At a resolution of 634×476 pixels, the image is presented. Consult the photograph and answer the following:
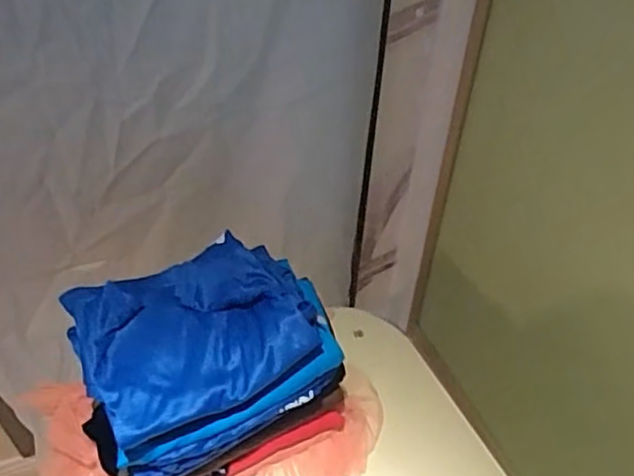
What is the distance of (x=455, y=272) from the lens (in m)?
1.49

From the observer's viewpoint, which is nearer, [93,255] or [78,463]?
[78,463]

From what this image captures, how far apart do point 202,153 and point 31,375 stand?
557 mm

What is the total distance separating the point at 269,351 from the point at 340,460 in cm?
28.3

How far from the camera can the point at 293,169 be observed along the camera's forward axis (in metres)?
1.19

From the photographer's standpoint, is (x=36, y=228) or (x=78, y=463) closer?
(x=78, y=463)

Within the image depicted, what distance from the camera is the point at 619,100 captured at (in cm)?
120.3

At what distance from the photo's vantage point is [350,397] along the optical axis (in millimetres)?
1007

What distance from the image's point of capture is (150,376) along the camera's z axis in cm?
70.9

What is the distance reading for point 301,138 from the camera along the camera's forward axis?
3.754ft

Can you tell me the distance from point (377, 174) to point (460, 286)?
35.4cm

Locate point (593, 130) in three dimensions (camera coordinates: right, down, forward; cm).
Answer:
(54.5, -21.1, 125.0)

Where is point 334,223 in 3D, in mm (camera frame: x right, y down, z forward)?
(36, -31, 1306)

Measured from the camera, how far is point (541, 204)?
1351 millimetres

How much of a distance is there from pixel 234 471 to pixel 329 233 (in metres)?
0.57

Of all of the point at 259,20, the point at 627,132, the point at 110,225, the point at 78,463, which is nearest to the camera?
the point at 78,463

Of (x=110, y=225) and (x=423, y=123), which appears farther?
(x=423, y=123)

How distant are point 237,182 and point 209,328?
0.44 meters

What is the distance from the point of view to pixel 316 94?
107.0 cm

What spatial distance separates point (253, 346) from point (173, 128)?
1.417ft

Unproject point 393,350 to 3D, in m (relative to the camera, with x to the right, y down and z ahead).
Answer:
(0.133, 0.195, 1.090)

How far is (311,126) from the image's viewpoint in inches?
44.38

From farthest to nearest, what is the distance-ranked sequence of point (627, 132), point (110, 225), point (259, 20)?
1. point (627, 132)
2. point (110, 225)
3. point (259, 20)
